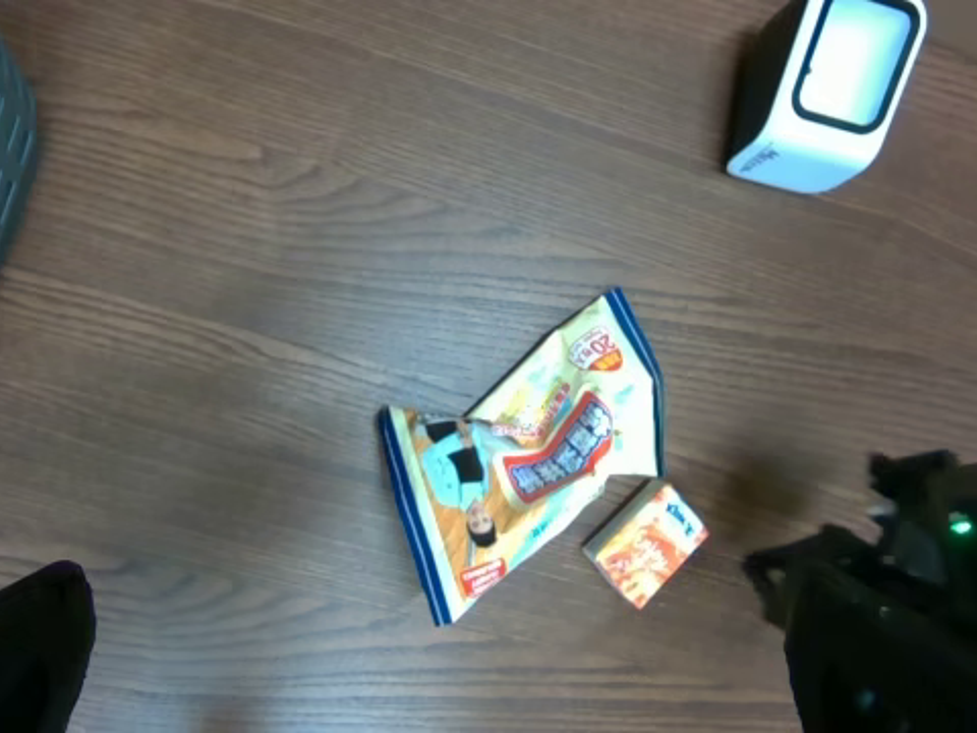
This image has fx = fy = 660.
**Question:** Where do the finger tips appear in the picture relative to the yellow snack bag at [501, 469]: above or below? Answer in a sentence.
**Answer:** The finger tips appear below the yellow snack bag at [501, 469] in the picture.

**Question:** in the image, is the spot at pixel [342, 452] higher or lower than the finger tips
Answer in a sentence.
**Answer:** In the image, the spot at pixel [342, 452] appears higher than the finger tips.

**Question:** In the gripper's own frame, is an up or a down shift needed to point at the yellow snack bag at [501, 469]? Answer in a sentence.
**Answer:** In the tool frame, the vertical direction toward the yellow snack bag at [501, 469] is down.

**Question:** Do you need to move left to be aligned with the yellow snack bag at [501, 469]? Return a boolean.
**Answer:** false

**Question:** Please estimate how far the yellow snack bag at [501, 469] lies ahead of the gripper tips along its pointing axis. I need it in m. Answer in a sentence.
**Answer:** For the fingertips to be even with the yellow snack bag at [501, 469], the arm must advance 0.279 metres.

